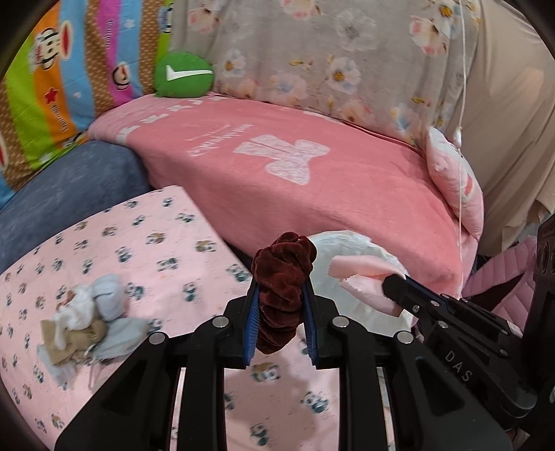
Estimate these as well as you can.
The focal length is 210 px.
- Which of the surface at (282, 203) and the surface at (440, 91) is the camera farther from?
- the surface at (440, 91)
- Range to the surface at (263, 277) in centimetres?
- 10.3 cm
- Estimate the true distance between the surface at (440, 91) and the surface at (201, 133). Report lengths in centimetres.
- 96.1 cm
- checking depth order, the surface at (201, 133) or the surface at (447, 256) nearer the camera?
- the surface at (447, 256)
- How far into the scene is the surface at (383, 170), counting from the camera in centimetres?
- 60.4 cm
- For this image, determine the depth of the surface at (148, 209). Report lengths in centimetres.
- 38.8 cm
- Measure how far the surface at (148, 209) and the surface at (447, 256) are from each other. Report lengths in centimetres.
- 69.3 cm
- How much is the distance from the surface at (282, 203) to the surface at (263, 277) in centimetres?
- 36.5 cm
